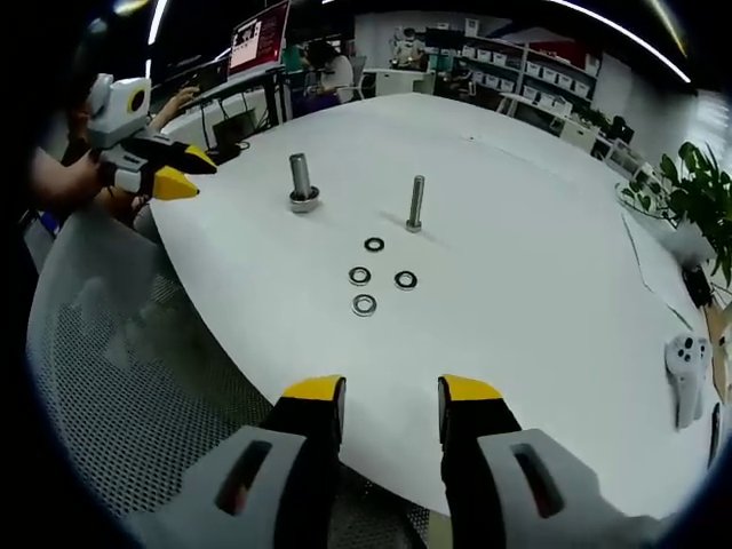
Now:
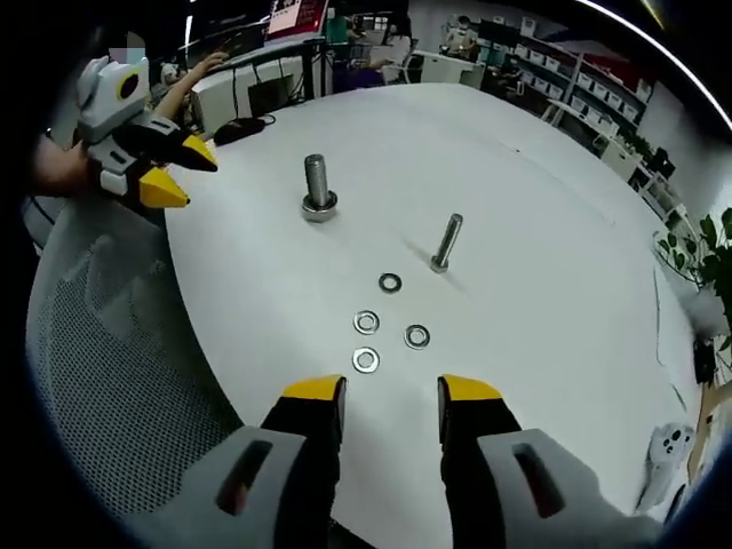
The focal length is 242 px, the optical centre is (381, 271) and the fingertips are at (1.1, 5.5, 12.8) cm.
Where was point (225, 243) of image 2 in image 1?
[223, 239]
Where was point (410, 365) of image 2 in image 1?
[403, 304]
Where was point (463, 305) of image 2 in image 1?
[441, 253]
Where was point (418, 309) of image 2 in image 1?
[402, 260]
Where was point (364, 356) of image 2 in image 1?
[361, 302]
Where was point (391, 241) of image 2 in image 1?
[370, 216]
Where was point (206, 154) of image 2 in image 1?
[207, 160]
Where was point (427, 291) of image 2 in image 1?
[407, 246]
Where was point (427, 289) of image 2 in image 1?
[407, 246]
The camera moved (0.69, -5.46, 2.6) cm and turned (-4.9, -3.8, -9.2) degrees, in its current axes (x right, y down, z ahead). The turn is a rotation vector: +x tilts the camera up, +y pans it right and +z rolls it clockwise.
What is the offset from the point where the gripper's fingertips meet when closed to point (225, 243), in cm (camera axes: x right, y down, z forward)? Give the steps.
Match in image 1: (223, 239)
Lens distortion: too large to triangulate
Depth by eye: about 21.7 cm
Right of the camera: about -16.6 cm
Down from the camera: about -3.1 cm
Offset = (right, down, depth) - fingertips = (-16.6, -3.1, 21.7) - (1.1, 5.5, 12.8) = (-17.7, -8.6, 8.9) cm
Between the fingers? no
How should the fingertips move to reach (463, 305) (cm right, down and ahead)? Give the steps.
Match in image 1: (441, 253)
Lens distortion: small
Corrected for the turn = (441, 253) rotated by (4.9, 3.8, 9.2) degrees = (463, 243)
Disparity in y = 243 - 305 = -62 px
Pixels from centre = 243 - 271 = -28 px
Depth = (focal length * move down - pixels from centre * move ahead) / disparity = (242 * (-5.46) - (-28) * 2.6) / (-62) = (-1321.32 - (-72.8)) / (-62) = -1248.52 / (-62) = 20.1 cm
Right of the camera: about 7.2 cm
Down from the camera: about 3.0 cm
Offset = (right, down, depth) - fingertips = (7.2, 3.0, 20.1) - (1.1, 5.5, 12.8) = (6.1, -2.5, 7.3) cm
Between the fingers? no
